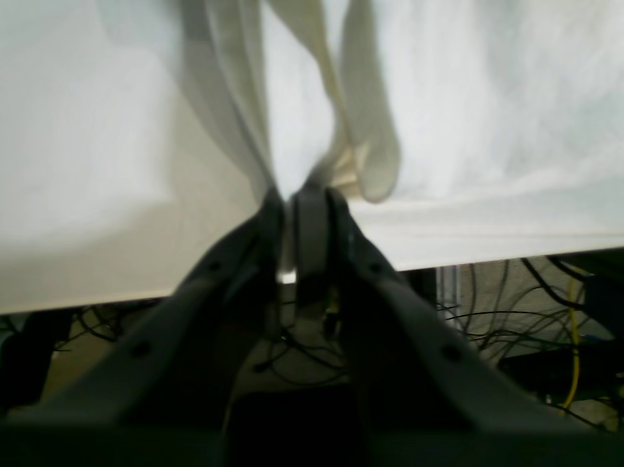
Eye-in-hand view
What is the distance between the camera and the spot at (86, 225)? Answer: 125 millimetres.
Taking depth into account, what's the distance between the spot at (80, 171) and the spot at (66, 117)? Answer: 18 millimetres.
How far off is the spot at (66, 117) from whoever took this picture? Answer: 116 millimetres.
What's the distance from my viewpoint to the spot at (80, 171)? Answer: 121 millimetres.
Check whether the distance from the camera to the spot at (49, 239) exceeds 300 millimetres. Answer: Nope.
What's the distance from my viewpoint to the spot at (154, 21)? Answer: 108 millimetres.
